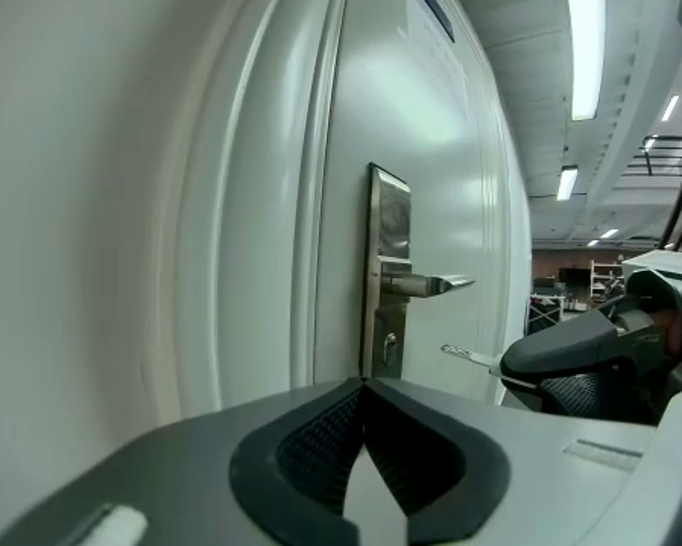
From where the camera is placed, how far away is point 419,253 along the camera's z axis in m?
0.309

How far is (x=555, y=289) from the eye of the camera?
382.5 centimetres

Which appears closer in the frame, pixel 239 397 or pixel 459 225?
pixel 239 397

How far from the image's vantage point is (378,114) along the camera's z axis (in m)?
0.232

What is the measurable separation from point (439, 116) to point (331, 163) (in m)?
0.312

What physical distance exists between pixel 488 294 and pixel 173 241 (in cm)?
76.6

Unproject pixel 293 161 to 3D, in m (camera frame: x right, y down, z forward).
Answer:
(-0.035, -0.079, 0.155)

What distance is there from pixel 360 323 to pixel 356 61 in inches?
11.31

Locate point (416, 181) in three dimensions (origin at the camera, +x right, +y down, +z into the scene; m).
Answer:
(0.104, -0.128, 0.296)

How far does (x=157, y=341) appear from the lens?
103mm

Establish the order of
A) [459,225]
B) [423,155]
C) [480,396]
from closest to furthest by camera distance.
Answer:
1. [423,155]
2. [459,225]
3. [480,396]

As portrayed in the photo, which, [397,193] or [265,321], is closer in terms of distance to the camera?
[265,321]

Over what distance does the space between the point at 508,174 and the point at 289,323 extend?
109.5cm

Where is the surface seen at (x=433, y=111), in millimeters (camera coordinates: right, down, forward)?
(157, -284, 332)

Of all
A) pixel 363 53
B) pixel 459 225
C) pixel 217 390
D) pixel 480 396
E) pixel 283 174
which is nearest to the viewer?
pixel 217 390

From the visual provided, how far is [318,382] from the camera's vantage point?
7.62 inches

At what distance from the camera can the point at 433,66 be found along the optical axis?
0.337 metres

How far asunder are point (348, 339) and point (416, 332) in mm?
141

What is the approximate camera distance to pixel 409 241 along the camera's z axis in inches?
10.42

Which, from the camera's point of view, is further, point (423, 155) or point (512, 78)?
point (512, 78)

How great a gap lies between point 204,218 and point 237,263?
3.2 centimetres

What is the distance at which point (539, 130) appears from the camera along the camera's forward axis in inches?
61.92

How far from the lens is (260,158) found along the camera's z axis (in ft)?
0.441
